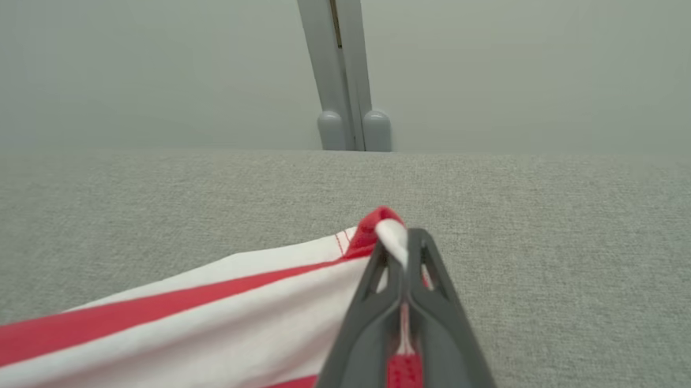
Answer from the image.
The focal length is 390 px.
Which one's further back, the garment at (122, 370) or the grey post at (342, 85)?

the grey post

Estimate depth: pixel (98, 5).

~0.56 meters

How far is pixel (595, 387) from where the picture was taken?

~0.13 meters

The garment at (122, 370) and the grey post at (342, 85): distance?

~0.47 meters

